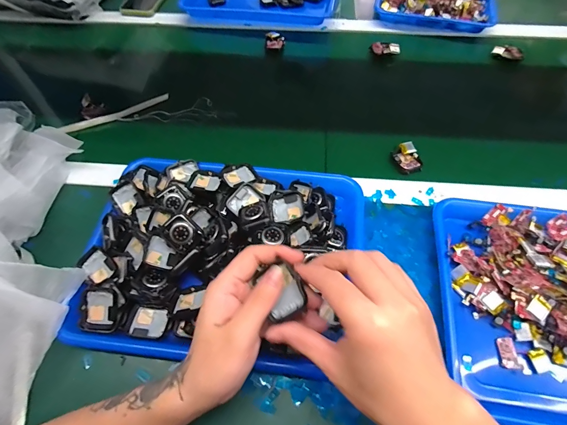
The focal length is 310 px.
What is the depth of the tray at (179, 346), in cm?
36.7
